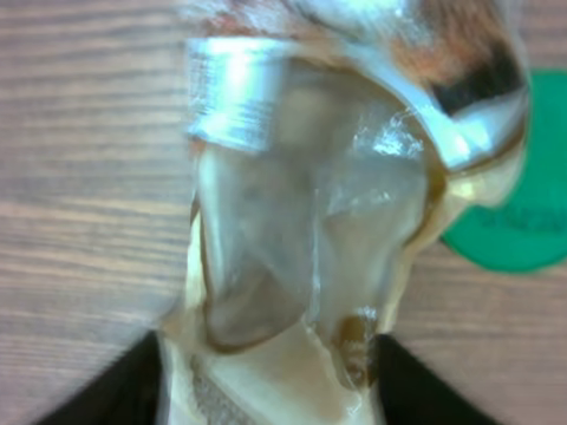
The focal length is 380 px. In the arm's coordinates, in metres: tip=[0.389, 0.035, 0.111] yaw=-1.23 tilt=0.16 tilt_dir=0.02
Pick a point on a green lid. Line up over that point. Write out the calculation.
Green lid: at (516, 237)
Going straight down, the gripper lands at: (269, 216)
Error right in the image ≈ 0.079 m
Error up in the image ≈ 0.017 m, after correcting for the viewing angle (in raw pixels, the point is below the landing spot)
Image right, in the arm's axes = (cos(yaw), sin(yaw)) = (cos(-1.23), sin(-1.23)) = (0.334, -0.942)
Image up, in the arm's axes = (-sin(yaw), cos(yaw)) = (0.942, 0.334)
Move = error right × image right + error up × image up = 0.079 × (0.334, -0.942) + 0.017 × (0.942, 0.334) = (0.042, -0.069) m
New position = tip + move = (0.389, 0.035) + (0.042, -0.069) = (0.431, -0.034) m
Length of the move = √(0.042² + (-0.069)²) = 0.081 m
Lined up before the move (within 0.02 m)? 0.081 ≥ 0.02, so no
